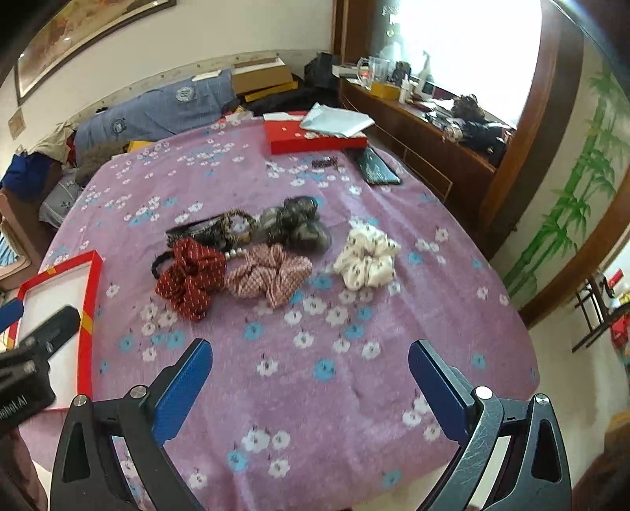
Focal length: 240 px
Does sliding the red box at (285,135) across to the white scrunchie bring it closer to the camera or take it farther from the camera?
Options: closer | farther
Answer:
closer
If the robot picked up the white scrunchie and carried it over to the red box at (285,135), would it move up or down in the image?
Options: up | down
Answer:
up
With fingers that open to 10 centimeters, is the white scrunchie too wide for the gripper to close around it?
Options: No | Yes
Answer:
No
